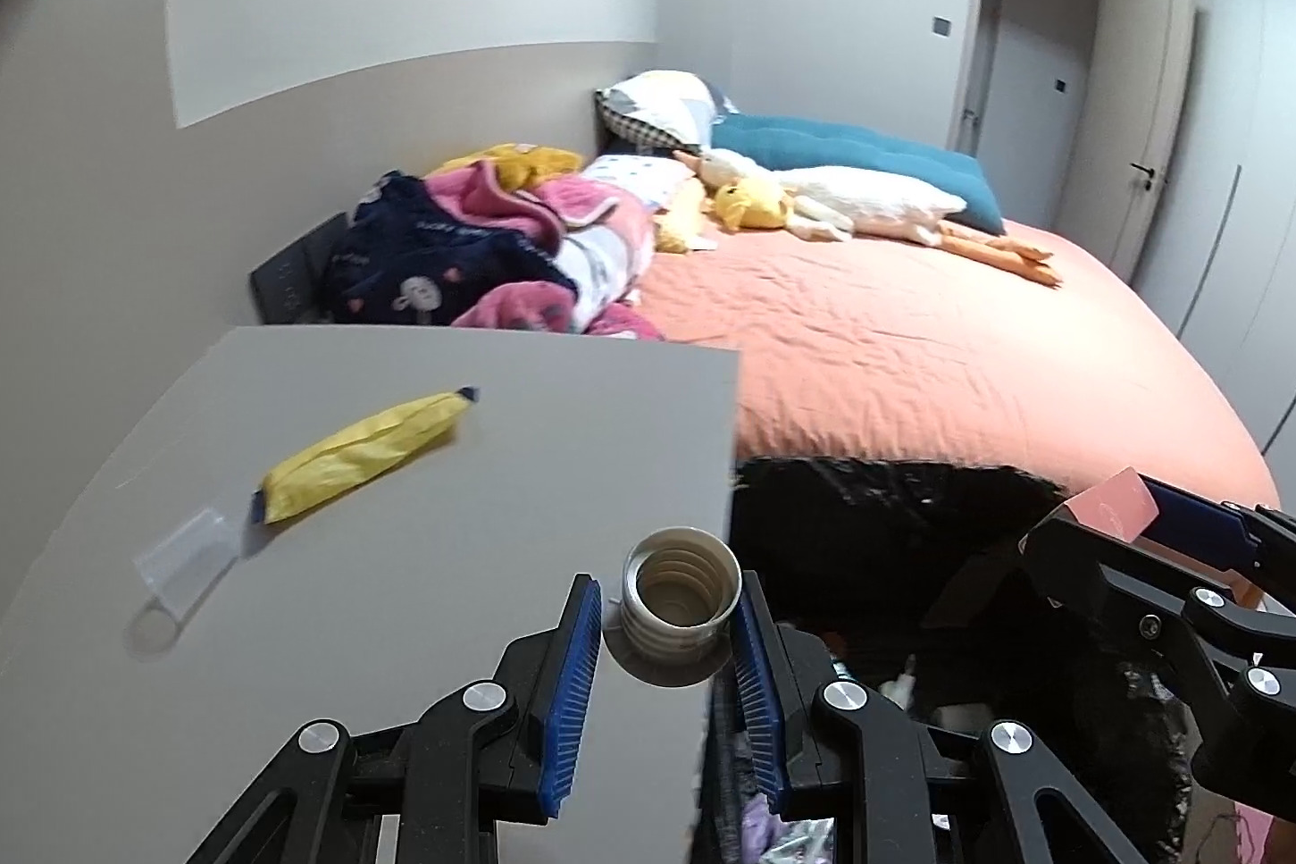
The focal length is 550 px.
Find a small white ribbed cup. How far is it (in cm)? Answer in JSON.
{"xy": [682, 576], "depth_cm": 11.9}
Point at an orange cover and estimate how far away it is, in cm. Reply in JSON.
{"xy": [876, 350], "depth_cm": 94.2}
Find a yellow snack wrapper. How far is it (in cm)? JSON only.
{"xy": [385, 439], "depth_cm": 28.4}
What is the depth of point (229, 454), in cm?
28.9
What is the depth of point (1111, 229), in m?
1.93
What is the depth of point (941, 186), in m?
1.46
